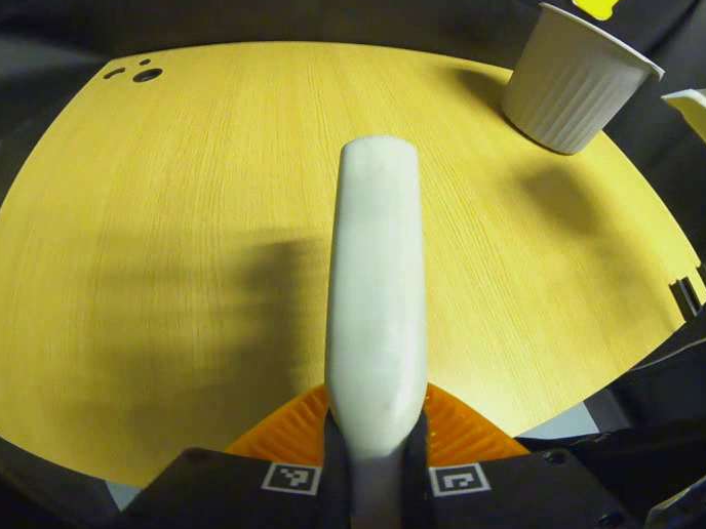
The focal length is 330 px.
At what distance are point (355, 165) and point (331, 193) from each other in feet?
0.57

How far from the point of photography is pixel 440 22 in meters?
0.46

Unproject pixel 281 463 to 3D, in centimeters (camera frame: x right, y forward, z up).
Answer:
(-2.1, 7.5, -6.4)

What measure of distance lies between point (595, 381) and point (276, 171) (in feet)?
1.30

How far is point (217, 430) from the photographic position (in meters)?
0.19

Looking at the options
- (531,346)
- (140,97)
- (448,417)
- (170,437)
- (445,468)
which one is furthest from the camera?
(140,97)

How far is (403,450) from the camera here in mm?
94

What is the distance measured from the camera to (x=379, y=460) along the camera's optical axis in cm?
9.2

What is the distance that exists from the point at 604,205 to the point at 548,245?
18.5 centimetres

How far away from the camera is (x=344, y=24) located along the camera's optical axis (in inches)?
17.89

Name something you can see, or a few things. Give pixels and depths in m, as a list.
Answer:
- white-backed small broom (375,271): 0.117 m

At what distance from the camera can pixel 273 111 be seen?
14.18 inches

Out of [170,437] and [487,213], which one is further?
[487,213]

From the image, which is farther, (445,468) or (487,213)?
(487,213)

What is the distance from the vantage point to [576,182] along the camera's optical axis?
38.5cm

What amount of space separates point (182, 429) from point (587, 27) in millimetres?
633

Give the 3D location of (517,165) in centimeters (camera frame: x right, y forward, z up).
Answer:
(21.8, 37.7, 14.6)

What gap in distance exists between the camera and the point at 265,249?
26.3cm
